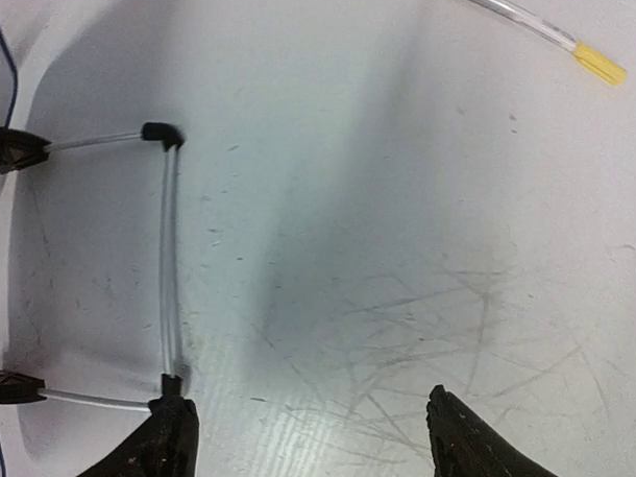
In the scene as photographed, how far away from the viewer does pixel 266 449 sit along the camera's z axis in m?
0.162

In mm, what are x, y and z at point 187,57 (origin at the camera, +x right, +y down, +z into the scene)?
(-81, -112, 194)

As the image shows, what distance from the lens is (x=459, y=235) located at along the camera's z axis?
16.7cm

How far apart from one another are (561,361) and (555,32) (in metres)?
0.203

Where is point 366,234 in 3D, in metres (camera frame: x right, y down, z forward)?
(0.023, -0.002, 0.171)

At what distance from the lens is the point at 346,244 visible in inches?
6.75

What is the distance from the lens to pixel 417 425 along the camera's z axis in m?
0.157

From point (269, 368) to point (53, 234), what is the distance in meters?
0.162

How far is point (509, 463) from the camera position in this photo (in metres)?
0.056

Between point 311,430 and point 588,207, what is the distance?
19.1 cm

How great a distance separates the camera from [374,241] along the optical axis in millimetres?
170

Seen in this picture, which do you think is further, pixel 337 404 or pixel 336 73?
pixel 336 73

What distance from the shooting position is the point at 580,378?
0.494 feet

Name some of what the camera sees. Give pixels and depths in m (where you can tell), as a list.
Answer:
- slim clear tube (543, 28)
- tabletop (421, 172): 0.172 m
- wire stand (169, 266)

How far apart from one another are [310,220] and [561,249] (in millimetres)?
134

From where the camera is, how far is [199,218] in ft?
0.590

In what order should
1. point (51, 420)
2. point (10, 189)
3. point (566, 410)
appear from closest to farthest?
point (566, 410) < point (51, 420) < point (10, 189)

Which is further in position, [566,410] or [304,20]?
[304,20]
